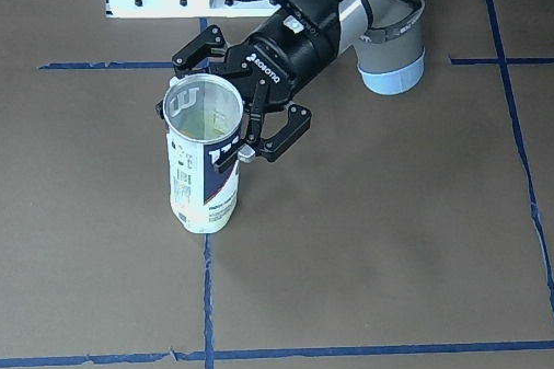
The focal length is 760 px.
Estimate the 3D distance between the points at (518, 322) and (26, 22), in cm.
73.8
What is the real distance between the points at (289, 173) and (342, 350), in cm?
23.4
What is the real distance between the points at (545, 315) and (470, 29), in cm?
41.9
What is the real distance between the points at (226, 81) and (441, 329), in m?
0.366
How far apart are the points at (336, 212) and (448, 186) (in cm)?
14.4
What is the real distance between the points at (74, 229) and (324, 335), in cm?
31.6
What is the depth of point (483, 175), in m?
0.950
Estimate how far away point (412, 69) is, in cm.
87.1
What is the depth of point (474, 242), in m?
0.907
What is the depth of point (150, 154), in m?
0.933
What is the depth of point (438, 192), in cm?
92.8
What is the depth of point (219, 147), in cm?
72.4
